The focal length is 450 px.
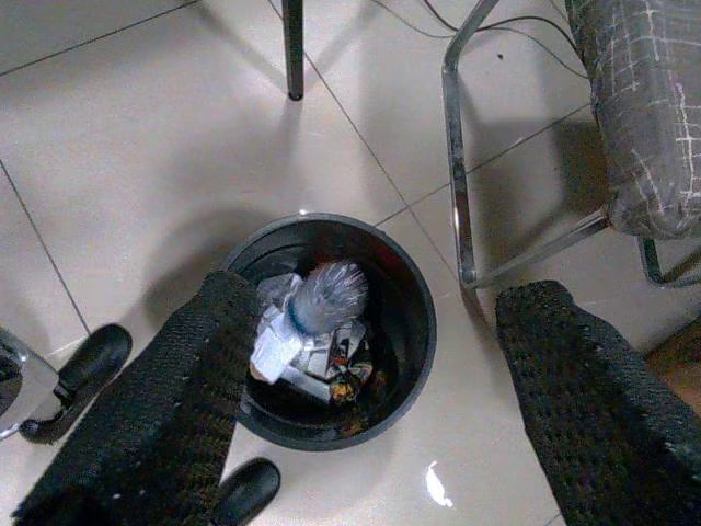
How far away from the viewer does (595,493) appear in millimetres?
68

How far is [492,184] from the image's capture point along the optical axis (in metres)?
0.80

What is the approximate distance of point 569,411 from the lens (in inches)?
2.96

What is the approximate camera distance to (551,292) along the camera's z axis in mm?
89

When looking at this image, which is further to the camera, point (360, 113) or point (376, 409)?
point (360, 113)

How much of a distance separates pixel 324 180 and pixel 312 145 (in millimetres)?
68

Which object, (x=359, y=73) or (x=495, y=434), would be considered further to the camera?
(x=359, y=73)

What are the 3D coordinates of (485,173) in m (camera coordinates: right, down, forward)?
(0.245, -0.156, 0.799)

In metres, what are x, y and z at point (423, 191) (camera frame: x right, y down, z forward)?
(0.127, -0.120, 0.773)

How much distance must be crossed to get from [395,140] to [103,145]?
0.49 m

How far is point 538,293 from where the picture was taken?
9.1 centimetres

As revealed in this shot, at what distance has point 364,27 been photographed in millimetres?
836

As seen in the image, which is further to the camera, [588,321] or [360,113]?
[360,113]

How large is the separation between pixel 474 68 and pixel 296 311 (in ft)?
1.96

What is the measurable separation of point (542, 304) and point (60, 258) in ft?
2.47

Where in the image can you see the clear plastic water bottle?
[312,312]

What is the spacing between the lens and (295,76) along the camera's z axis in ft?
2.38

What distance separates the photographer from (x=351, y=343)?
0.63 metres
